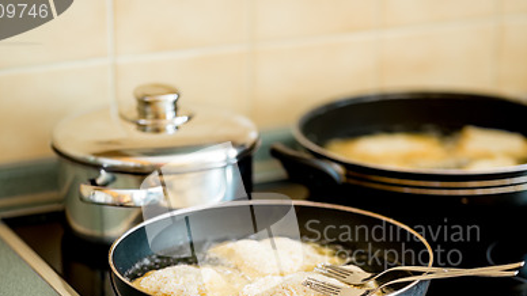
Q: What's the biggest dimension of the pot lid near 155,133? Reply in plain English.
A: 0.6 feet, roughly.
Q: What's the camera's distance to the metal fork near 367,292? Reply in plain English.
A: About 3.7 feet from the camera.
Q: Camera distance of the pot lid near 155,133? Reply in plain English.
A: The camera is 4.2 feet from the pot lid near 155,133.
Q: Please estimate how far the metal fork near 367,292 lies from the stainless steel pot near 150,160. Reply in plain English.
A: Close to 0.8 feet.
